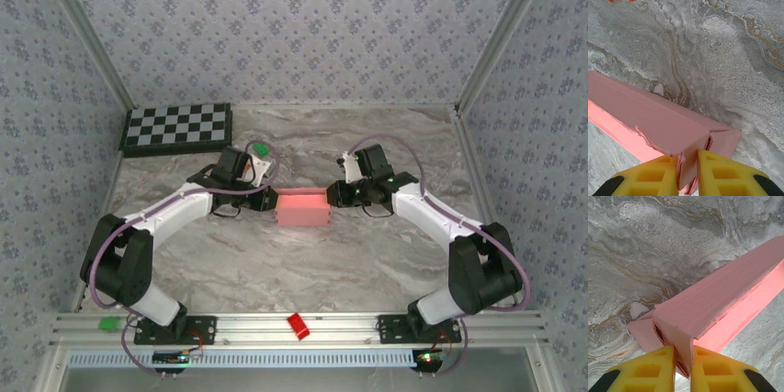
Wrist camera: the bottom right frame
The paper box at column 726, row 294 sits 4.3 cm from the gripper's fingertips.
